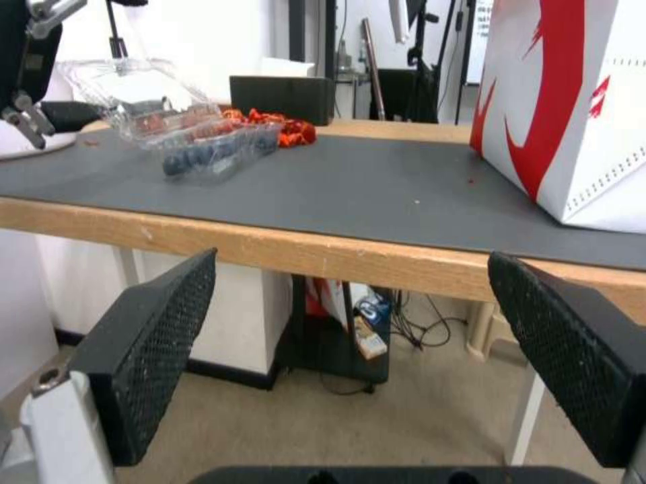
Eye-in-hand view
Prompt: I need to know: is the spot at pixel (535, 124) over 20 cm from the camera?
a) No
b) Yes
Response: b) Yes

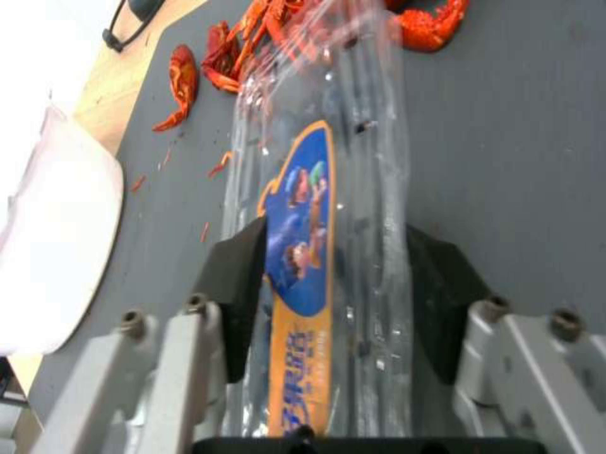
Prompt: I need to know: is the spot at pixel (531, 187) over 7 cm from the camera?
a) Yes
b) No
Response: a) Yes

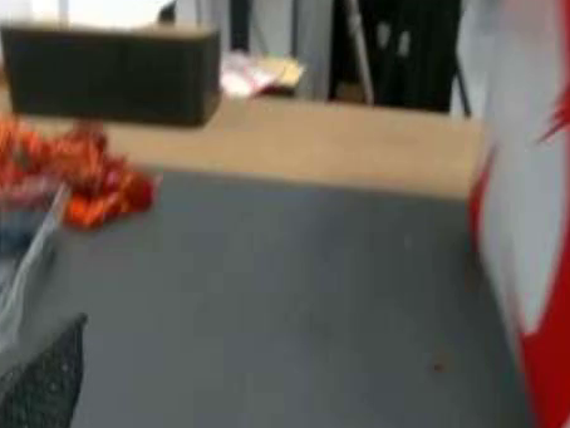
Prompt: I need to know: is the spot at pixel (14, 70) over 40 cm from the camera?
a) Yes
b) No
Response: a) Yes

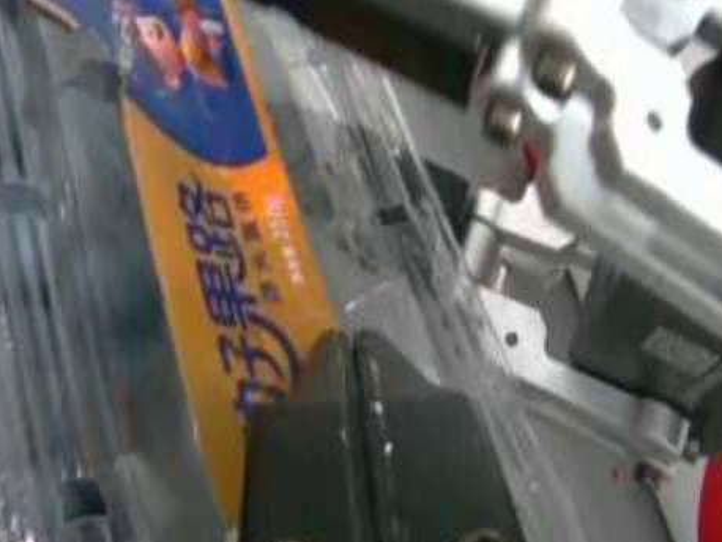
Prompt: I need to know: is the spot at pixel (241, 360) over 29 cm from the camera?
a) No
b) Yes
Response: a) No

